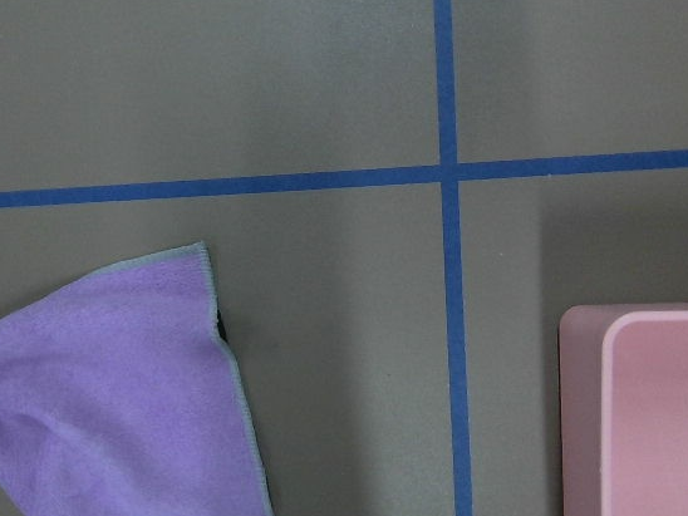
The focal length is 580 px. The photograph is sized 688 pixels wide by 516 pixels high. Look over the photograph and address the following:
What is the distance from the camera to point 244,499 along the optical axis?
0.355m

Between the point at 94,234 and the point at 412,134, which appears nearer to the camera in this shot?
the point at 412,134

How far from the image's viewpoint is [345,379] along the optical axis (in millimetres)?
350

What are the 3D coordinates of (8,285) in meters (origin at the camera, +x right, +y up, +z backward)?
(-0.216, -0.018, -0.372)

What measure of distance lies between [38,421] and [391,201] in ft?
0.828

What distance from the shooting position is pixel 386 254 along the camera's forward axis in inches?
13.57

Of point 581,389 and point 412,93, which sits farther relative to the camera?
point 412,93

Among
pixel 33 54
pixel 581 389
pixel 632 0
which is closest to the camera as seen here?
pixel 581 389

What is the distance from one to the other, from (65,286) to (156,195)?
0.081 metres

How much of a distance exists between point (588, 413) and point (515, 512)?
0.110 metres

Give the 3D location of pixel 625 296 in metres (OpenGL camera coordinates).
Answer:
(0.160, -0.022, -0.331)

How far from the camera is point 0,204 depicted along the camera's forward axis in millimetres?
369

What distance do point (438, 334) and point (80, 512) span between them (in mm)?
243

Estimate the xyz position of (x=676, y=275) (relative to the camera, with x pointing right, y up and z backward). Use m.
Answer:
(0.188, -0.010, -0.328)

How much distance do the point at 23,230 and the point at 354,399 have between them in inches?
9.25

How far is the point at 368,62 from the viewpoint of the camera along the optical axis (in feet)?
1.120

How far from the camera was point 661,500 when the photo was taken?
1.082 feet

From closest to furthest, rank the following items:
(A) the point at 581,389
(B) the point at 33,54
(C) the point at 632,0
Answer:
1. (A) the point at 581,389
2. (C) the point at 632,0
3. (B) the point at 33,54

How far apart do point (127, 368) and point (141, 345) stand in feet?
0.057

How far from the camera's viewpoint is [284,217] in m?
0.350

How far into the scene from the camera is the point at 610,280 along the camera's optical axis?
1.088ft

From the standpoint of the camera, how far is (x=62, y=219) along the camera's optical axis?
365 mm
